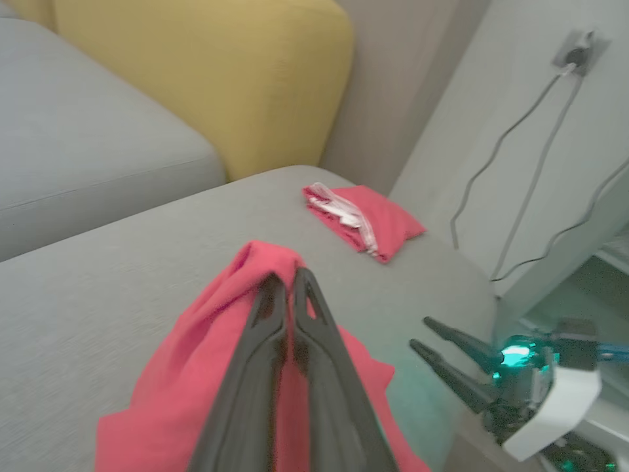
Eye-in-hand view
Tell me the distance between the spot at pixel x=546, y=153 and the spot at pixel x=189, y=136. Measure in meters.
0.923 meters
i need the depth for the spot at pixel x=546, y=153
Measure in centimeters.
88.9 centimeters
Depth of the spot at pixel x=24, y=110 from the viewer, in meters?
0.590 meters
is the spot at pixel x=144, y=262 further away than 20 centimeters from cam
yes
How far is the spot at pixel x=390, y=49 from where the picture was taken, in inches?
31.5 inches
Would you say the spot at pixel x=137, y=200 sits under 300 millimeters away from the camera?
no
